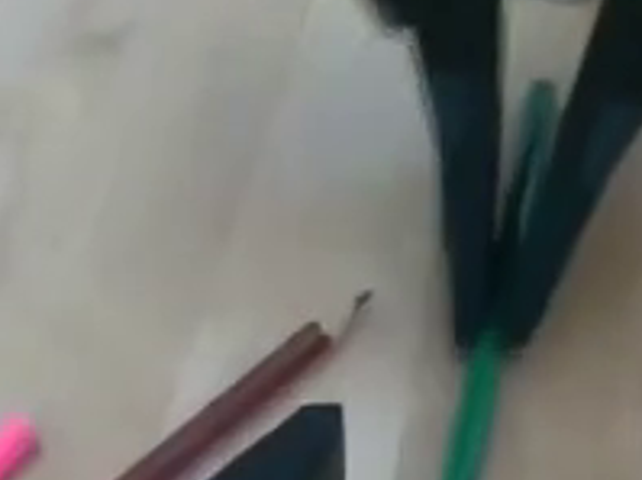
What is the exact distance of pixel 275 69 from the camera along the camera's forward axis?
0.898ft

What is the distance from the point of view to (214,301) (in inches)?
8.95

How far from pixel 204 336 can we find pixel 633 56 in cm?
10.4

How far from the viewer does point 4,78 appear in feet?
0.923

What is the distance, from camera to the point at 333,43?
27.8 cm

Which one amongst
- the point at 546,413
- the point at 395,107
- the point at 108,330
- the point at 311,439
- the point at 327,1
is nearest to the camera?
the point at 311,439

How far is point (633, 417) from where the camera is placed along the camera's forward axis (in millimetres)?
199

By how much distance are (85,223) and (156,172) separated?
0.021 m

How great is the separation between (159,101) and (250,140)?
29mm

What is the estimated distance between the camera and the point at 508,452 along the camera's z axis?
0.197 metres

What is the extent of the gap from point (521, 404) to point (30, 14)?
7.05 inches

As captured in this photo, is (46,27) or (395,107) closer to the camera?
(395,107)

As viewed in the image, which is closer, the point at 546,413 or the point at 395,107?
the point at 546,413

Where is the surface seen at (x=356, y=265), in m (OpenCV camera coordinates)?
(0.008, 0.006, 0.230)

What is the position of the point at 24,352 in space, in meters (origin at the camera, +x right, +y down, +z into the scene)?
(-0.062, 0.024, 0.224)

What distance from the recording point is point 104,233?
0.243 m

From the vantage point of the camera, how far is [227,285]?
23.0cm

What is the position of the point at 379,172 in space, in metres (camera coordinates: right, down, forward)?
(0.014, -0.016, 0.247)

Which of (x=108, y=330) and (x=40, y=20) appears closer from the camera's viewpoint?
(x=108, y=330)

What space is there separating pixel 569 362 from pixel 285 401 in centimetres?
5.8

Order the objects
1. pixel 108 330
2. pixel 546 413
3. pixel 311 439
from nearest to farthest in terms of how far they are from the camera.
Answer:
pixel 311 439
pixel 546 413
pixel 108 330

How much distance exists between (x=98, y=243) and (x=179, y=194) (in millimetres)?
22

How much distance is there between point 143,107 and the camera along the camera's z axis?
26.9 centimetres
